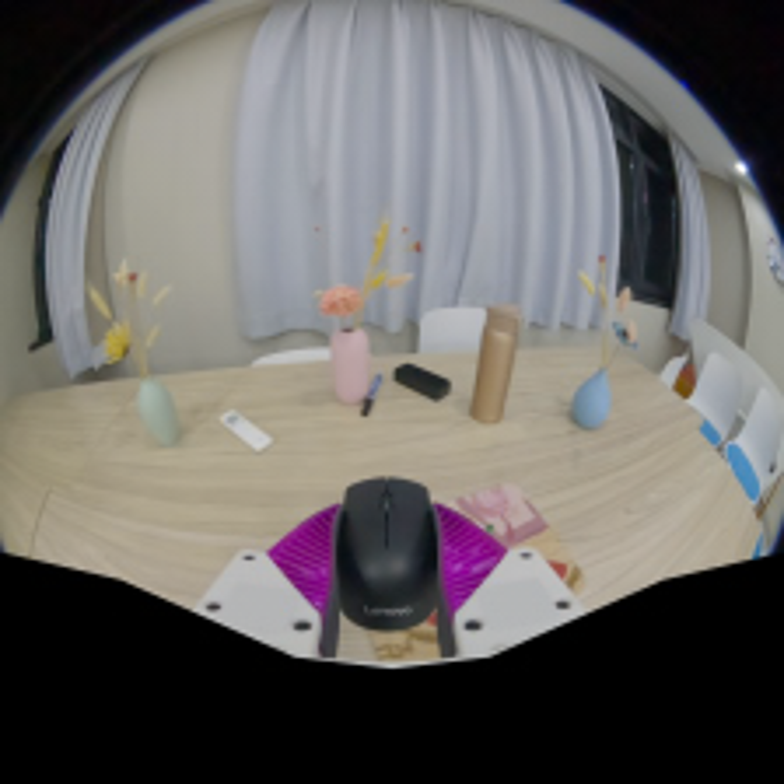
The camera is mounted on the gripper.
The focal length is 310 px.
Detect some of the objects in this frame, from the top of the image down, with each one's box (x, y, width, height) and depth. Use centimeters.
- artificial flower: [318, 284, 46, 34], 45.4 cm
- brown cylindrical bottle: [469, 304, 53, 120], 45.6 cm
- white chair: [416, 308, 70, 46], 113.8 cm
- pink vase: [332, 329, 39, 73], 53.2 cm
- blue vase: [570, 368, 42, 62], 49.2 cm
- light green vase: [136, 378, 42, 70], 40.1 cm
- white remote control: [220, 410, 53, 42], 51.5 cm

